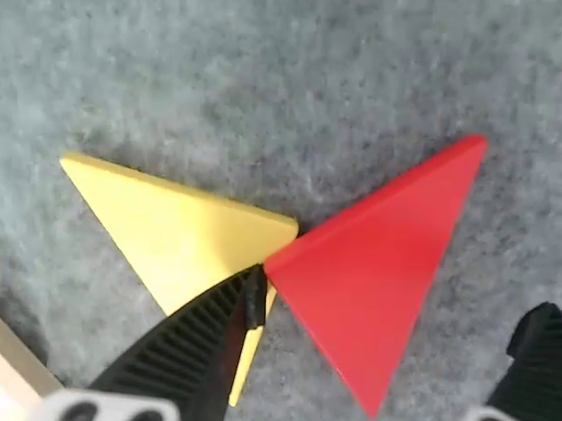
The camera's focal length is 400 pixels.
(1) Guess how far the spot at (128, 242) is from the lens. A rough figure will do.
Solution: It's roughly 5 inches from the lens.
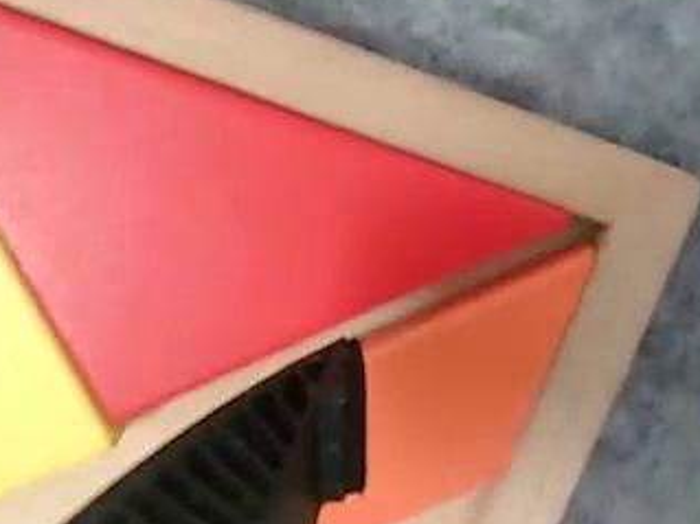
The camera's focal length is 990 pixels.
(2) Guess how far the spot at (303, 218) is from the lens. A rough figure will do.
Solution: It's roughly 5 inches from the lens.
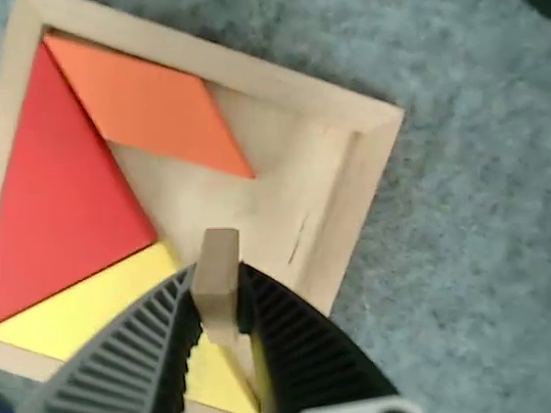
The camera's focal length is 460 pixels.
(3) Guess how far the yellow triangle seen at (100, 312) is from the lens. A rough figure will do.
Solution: It's roughly 6 inches from the lens.
